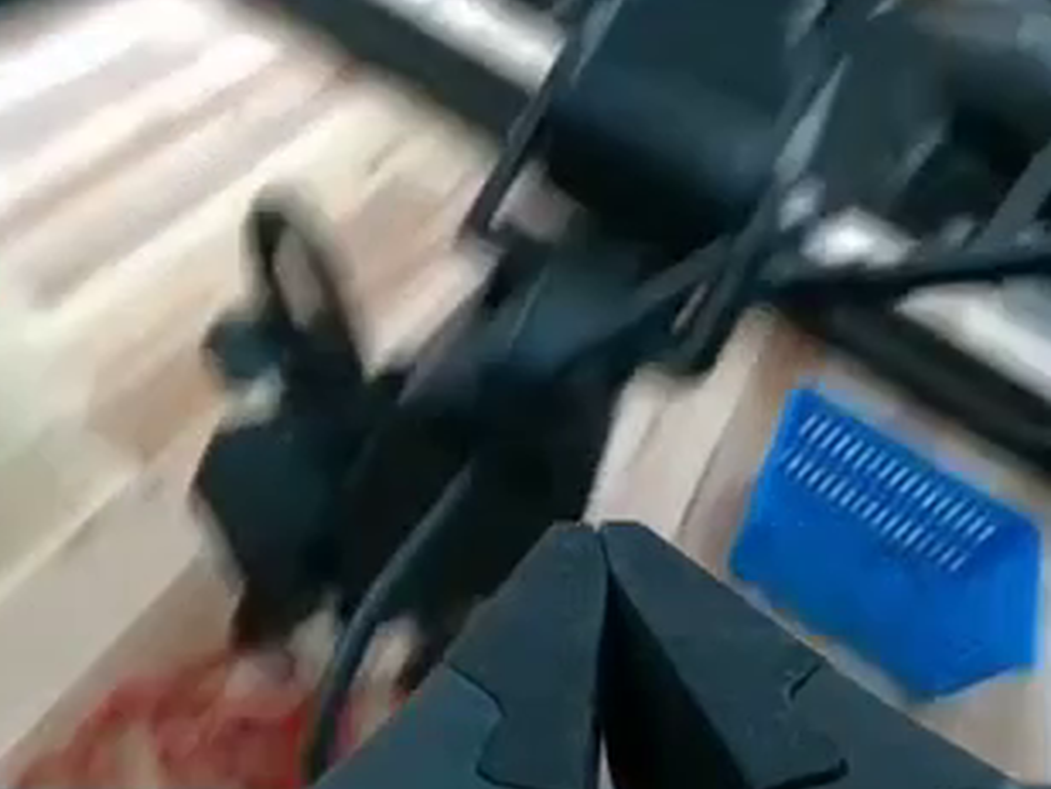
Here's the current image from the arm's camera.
- I need to know whether the blue basket at (888, 596) is too wide for fingers that open to 4 inches. Is it? Write 1 for yes and 0 for no.
= 1
- Tell me which way the blue basket at (888, 596) should move sideways to be centred in the frame.
= left
